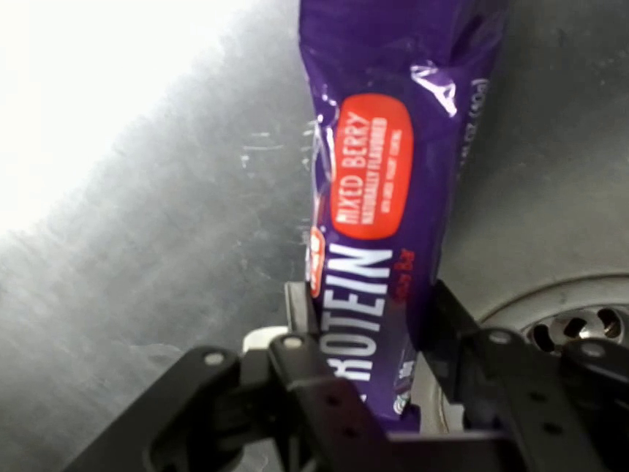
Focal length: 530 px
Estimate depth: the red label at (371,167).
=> About 12.6 cm.
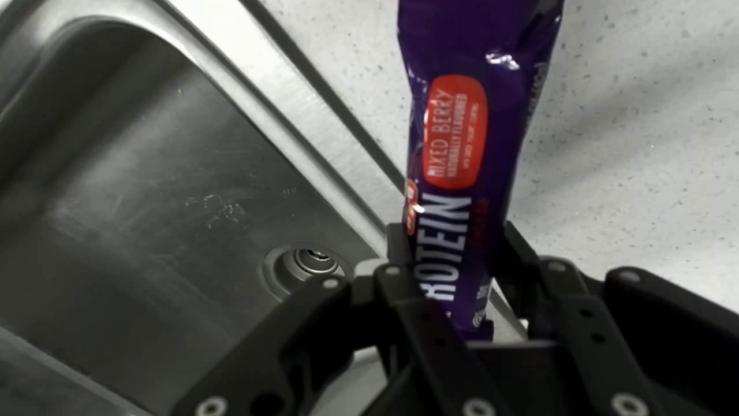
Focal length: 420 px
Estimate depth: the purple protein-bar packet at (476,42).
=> About 11.3 cm.
